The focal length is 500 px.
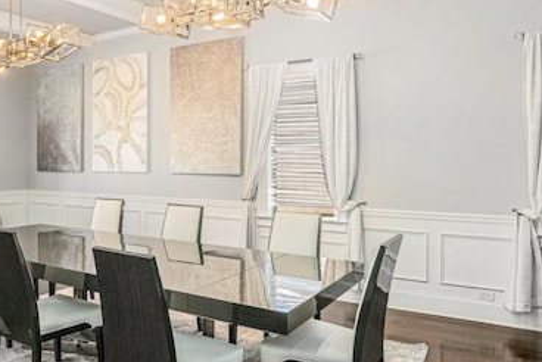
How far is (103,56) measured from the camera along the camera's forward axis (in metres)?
6.21

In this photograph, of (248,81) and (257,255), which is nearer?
(257,255)

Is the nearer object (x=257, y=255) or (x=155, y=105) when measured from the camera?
(x=257, y=255)

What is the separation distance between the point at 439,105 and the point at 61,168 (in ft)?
15.8

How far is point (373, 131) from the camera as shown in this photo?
4.61 metres

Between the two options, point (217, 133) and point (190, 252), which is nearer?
point (190, 252)

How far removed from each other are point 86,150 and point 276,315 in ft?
16.5

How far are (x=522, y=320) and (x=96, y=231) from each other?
3.51 m

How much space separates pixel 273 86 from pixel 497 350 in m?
2.91

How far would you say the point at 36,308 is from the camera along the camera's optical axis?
2.59 meters

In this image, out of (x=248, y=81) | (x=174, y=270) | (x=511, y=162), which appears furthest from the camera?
(x=248, y=81)

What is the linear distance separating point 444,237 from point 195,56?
3115mm

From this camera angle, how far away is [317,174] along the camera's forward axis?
490cm

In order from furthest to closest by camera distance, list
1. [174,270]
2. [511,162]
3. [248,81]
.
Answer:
[248,81] → [511,162] → [174,270]

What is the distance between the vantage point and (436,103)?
4.36m

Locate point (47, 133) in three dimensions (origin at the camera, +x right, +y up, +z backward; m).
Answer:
(-3.06, 0.66, -6.68)

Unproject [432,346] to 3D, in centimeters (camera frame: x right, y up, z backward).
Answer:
(114, -118, -374)

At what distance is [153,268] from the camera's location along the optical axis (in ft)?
6.54

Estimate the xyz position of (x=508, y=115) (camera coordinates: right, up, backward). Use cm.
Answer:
(187, 53, -411)

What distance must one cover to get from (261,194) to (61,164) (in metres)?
3.10

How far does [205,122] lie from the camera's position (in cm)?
539

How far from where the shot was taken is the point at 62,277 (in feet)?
9.12

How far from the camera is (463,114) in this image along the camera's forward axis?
4276 mm
